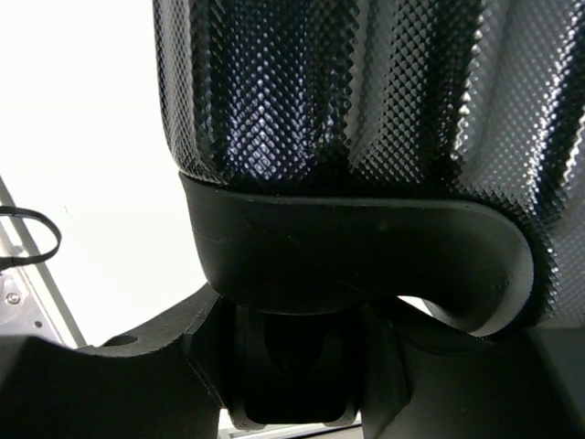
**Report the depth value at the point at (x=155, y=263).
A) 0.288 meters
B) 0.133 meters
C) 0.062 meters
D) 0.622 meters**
A

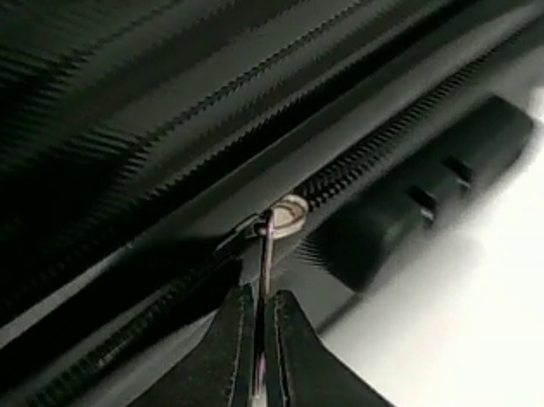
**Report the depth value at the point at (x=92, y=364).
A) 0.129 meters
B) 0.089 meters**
A

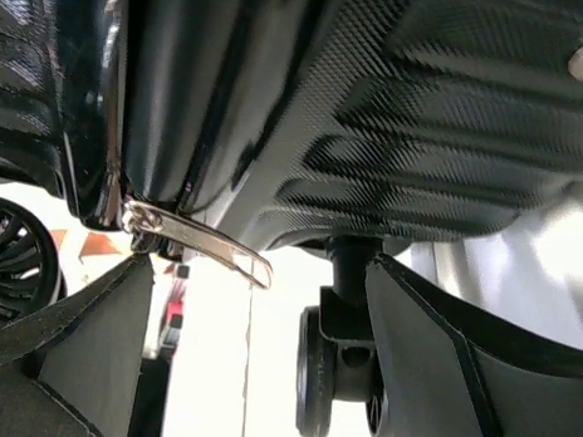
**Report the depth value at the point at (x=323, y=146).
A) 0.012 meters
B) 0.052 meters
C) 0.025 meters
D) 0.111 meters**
D

